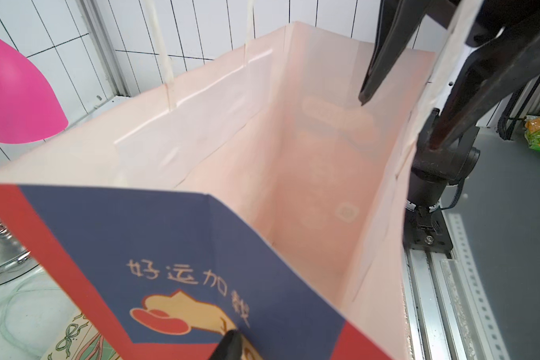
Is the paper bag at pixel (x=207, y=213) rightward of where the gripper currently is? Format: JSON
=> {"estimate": false}
